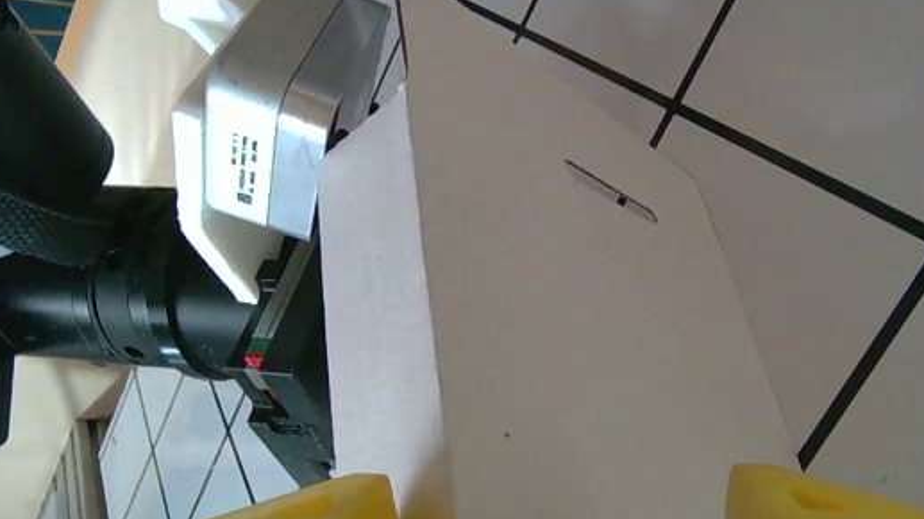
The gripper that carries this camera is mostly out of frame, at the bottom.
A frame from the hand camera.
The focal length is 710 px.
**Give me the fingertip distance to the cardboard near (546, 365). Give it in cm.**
2.6

